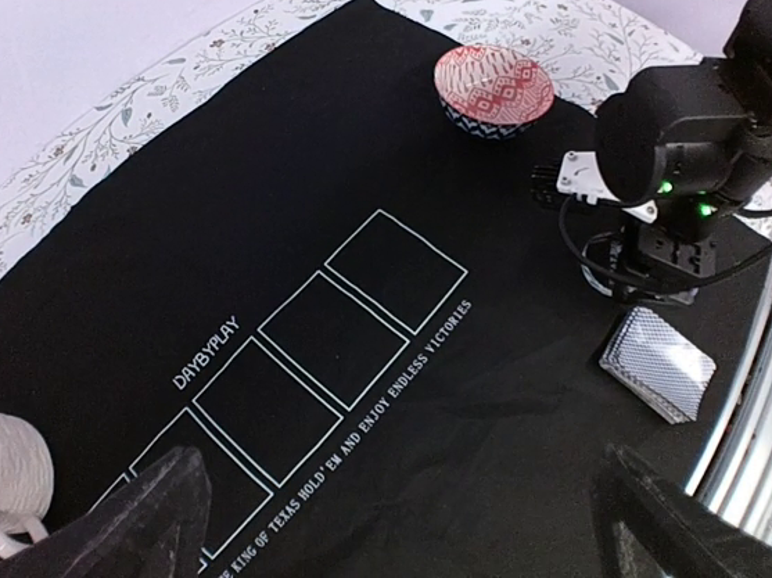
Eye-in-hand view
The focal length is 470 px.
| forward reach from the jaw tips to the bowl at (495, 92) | 0.436 meters. |
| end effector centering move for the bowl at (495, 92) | Right: 0.102 meters / up: 0.022 meters. |
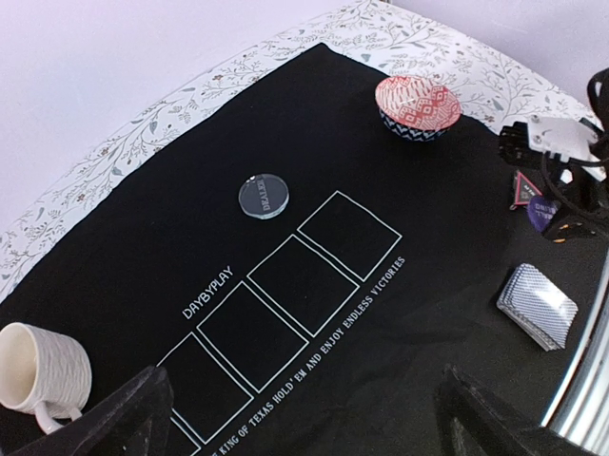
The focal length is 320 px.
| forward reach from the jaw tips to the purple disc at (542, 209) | 0.194 meters. |
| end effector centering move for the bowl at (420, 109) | Right: 0.171 meters / up: 0.052 meters. |
